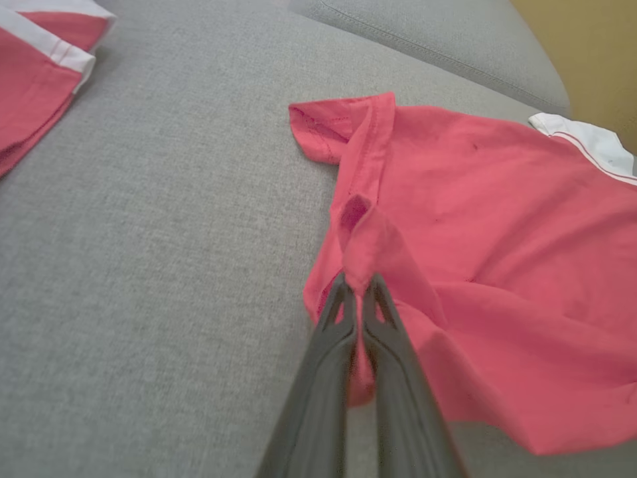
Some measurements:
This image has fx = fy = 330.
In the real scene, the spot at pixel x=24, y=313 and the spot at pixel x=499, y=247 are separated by 24.9 cm, point to point.
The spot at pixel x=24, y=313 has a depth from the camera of 14.5 cm.
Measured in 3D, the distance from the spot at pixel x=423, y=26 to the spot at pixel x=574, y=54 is 42.5 cm.
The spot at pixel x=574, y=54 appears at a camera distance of 65.7 cm.
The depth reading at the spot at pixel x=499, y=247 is 19.9 cm.
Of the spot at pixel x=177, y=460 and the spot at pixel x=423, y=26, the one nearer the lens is the spot at pixel x=177, y=460.
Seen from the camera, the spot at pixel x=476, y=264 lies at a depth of 18.4 cm.
